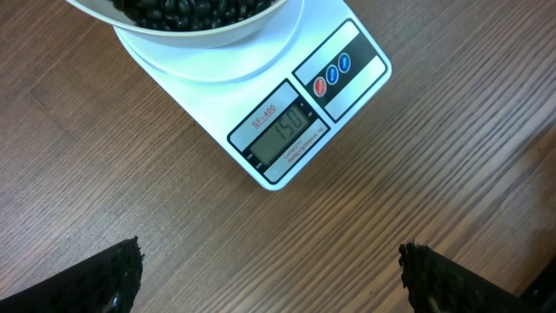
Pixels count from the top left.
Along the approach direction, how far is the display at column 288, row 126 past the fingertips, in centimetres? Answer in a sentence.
In the pointing direction, the distance still to close between the jaws and the display at column 288, row 126 is 14.4 centimetres.
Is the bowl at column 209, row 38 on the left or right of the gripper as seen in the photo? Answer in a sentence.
Measured against the claw, the bowl at column 209, row 38 lies left.
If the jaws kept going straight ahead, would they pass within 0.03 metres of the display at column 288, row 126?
yep
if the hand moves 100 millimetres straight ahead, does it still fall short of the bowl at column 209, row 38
nope
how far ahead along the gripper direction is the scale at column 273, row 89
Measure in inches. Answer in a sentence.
The approach depth from the fingertips to the scale at column 273, row 89 is about 5.9 inches.
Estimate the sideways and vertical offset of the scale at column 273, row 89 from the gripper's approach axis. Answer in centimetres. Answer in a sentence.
The alignment correction needed for the scale at column 273, row 89 in the tool frame is 0.4 centimetres to the left and 2.2 centimetres up.
